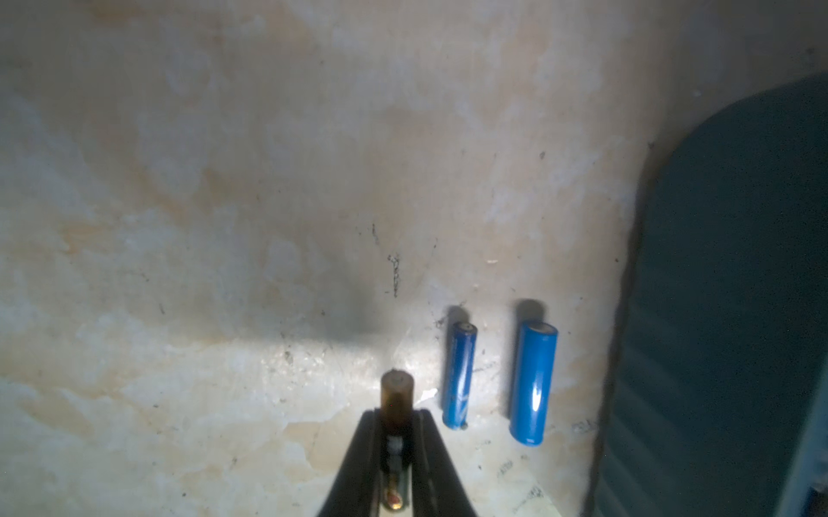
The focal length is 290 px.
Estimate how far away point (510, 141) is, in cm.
11.0
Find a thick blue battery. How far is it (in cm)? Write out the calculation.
Location: (539, 334)
Edges: (523, 444), (540, 322)
Size in pixels = √((540 − 523)² + (444 − 322)²) = 123 px
Actual size ≈ 5.0 cm
Depth = focal length × actual size ÷ size in pixels = 290 × 5.0 ÷ 123 = 11.8 cm
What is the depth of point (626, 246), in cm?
12.2
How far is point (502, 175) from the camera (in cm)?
11.3
